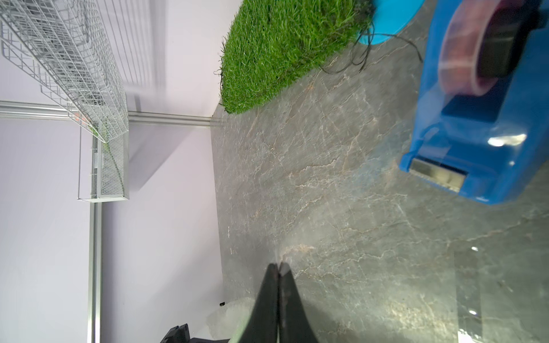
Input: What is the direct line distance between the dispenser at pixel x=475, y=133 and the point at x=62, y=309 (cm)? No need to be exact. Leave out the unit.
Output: 96
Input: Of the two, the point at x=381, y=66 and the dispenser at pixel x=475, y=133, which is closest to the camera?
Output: dispenser at pixel x=475, y=133
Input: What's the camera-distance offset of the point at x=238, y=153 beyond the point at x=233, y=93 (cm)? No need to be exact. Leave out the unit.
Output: 14
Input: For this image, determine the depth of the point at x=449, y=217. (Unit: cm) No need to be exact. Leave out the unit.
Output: 13
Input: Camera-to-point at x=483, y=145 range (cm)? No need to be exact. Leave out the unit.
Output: 10
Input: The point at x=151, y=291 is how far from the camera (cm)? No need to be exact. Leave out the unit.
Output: 67
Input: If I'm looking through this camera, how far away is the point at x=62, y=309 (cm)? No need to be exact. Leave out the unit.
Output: 57
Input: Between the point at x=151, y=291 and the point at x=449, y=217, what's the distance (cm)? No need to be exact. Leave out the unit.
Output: 86
